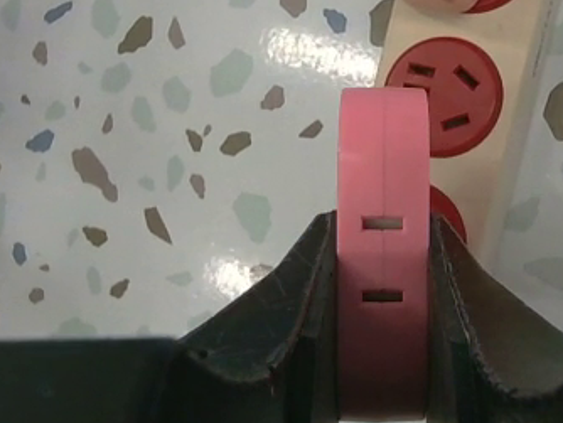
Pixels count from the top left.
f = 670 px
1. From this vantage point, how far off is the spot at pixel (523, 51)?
18cm
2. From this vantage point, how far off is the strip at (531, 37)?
18cm
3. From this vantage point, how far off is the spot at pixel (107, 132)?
29cm
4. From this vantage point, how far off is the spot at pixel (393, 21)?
20cm
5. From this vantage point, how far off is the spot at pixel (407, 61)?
20cm
